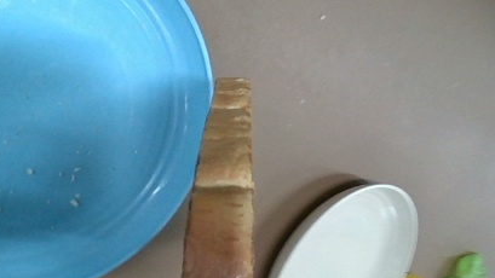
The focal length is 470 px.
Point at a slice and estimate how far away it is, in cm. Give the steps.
Location: (219, 216)
Edges: (183, 259), (253, 263)
Apparent size = sqrt((253 - 183)^2 + (263 - 259)^2) = 70 px
Physical size: about 1.8 cm
Depth = focal length * physical size / apparent size = 470 * 1.8 / 70 = 12.1 cm
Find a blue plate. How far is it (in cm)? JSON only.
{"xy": [15, 108], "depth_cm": 22.9}
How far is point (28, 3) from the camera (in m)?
0.215
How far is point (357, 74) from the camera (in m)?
0.385
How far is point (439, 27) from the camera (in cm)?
42.9
